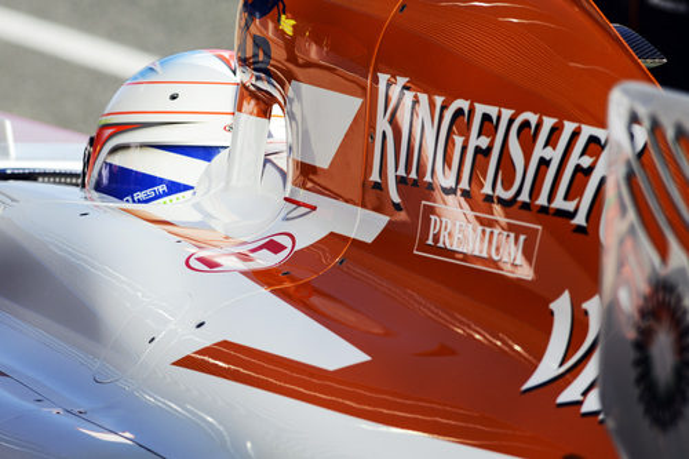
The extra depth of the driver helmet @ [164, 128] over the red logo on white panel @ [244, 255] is 0.63 m.
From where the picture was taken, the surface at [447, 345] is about 1.71 m away.
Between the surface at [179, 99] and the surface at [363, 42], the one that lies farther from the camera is the surface at [179, 99].
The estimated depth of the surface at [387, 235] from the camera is 1.79 m.
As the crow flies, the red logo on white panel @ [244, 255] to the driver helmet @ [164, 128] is 0.69 m.
